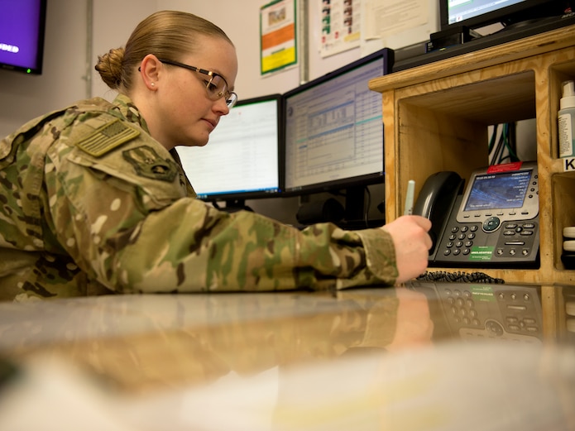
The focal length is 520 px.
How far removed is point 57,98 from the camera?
2.47 meters

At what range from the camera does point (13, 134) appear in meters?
0.74

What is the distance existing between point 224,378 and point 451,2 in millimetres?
1224

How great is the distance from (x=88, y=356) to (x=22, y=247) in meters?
0.56

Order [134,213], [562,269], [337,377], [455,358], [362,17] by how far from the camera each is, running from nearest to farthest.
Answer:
[337,377] < [455,358] < [134,213] < [562,269] < [362,17]

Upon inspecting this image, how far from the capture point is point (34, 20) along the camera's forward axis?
90.1 inches

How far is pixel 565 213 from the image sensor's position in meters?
0.94

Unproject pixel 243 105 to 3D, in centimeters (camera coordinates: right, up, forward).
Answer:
(-17, 43, 202)

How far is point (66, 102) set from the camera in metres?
2.50

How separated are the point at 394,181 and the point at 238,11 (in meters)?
1.61

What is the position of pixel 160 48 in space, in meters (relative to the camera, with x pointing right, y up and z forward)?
(-0.26, 0.34, 1.05)

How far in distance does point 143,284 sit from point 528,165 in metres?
0.85

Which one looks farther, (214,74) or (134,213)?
(214,74)

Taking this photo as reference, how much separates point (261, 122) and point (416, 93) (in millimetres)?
932

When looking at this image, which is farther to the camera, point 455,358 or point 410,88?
point 410,88

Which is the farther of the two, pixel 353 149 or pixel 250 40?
pixel 250 40

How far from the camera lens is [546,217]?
93 cm

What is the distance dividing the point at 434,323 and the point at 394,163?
77cm

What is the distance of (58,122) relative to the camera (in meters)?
0.72

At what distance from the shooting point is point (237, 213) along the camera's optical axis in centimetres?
63

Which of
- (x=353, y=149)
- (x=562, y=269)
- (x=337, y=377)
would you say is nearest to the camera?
(x=337, y=377)

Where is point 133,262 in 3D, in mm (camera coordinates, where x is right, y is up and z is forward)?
(-174, -53, 582)

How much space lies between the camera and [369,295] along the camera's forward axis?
23.6 inches
